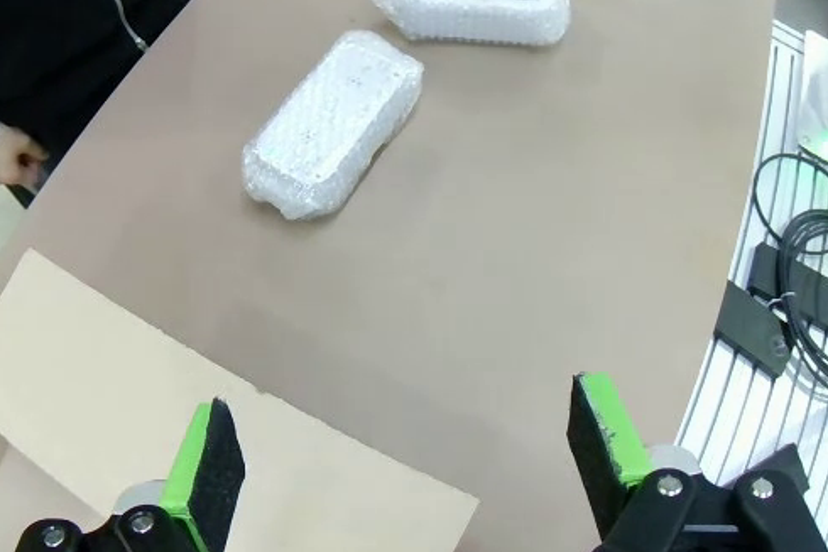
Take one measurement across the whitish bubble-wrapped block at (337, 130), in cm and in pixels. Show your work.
Real span: about 8.4 cm
Endpoints: (291, 96), (372, 157)
Span in pixels = sqrt((372 - 291)^2 + (157 - 96)^2) = 101 px
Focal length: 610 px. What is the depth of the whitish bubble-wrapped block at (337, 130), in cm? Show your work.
Distance = focal length * real span / span in pixels = 610 * 8.4 / 101 = 50.7 cm
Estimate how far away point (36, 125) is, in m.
0.673
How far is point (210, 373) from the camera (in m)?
0.349
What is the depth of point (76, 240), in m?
0.508
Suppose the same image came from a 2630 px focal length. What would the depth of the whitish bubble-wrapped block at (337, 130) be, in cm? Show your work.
Distance = focal length * real span / span in pixels = 2630 * 8.4 / 101 = 218.7 cm
